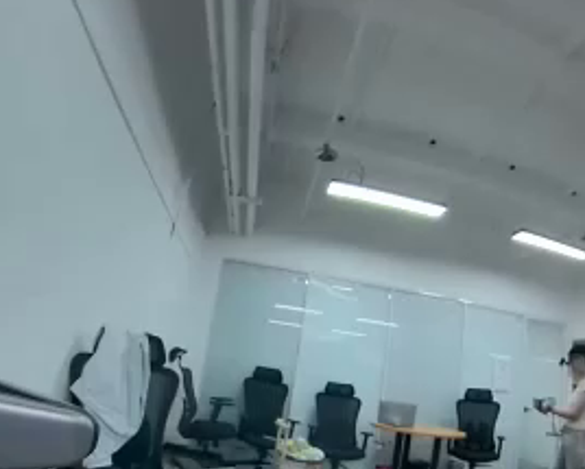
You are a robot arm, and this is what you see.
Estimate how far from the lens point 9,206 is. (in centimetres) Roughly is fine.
88 cm.
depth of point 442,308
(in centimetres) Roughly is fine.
403 cm.
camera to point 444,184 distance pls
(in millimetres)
4004 mm.
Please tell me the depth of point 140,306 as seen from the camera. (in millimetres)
2128 mm.
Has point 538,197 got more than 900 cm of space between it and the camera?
No.
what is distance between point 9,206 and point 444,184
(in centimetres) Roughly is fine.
422 cm.
